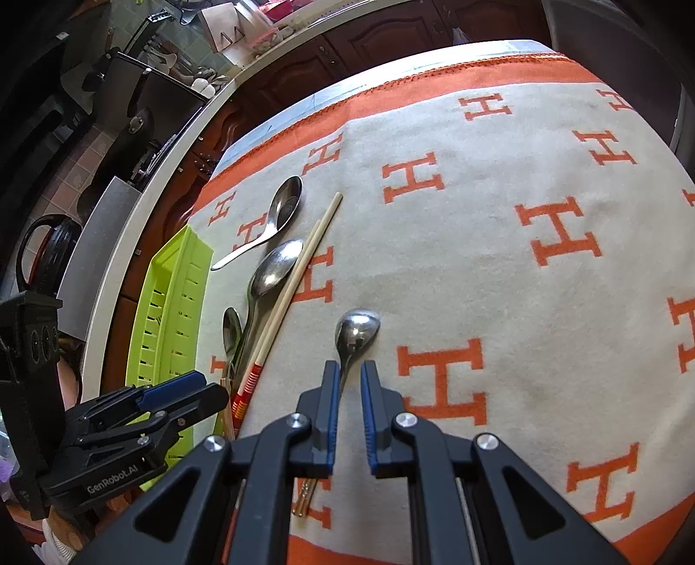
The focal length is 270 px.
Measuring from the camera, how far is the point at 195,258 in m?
0.265

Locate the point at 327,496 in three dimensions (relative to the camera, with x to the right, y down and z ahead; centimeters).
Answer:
(-1.3, 11.7, 12.5)

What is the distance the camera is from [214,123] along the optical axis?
58.3 cm

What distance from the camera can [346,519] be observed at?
0.114 metres

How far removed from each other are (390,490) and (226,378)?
144mm

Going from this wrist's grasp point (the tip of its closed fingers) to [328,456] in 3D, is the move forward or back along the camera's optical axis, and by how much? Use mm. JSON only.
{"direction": "back", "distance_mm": 62}

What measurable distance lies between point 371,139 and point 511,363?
22.7 cm

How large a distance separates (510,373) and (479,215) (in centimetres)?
9.5

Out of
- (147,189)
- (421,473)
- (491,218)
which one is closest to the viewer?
(421,473)

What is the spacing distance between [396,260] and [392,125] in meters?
0.158

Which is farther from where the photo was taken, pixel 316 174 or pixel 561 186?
pixel 316 174

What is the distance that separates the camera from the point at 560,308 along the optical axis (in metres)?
0.104

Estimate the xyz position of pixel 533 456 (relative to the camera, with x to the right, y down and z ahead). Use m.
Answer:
(0.087, 0.074, 0.086)

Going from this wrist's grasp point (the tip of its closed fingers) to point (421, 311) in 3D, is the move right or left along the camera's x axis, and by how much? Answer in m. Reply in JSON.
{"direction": "right", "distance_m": 0.039}

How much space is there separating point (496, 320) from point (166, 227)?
0.616 m

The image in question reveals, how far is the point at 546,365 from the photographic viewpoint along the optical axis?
0.326 feet

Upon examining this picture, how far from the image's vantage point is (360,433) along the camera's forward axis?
13.3 centimetres

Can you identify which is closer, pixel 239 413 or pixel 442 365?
pixel 442 365

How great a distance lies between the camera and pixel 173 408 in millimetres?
123

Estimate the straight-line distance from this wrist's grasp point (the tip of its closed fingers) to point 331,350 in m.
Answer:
0.036

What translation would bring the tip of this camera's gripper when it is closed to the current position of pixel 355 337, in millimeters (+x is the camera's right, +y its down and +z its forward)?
(2, -14, 24)

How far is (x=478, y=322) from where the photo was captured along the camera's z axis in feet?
0.412

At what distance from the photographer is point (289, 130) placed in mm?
330

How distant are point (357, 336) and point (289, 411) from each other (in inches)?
2.71

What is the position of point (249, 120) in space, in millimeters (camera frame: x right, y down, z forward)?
(-345, -617, 717)

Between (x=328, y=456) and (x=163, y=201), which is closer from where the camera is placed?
(x=328, y=456)

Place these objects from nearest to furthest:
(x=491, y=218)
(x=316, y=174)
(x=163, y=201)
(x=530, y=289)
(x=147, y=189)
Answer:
(x=530, y=289) → (x=491, y=218) → (x=316, y=174) → (x=147, y=189) → (x=163, y=201)
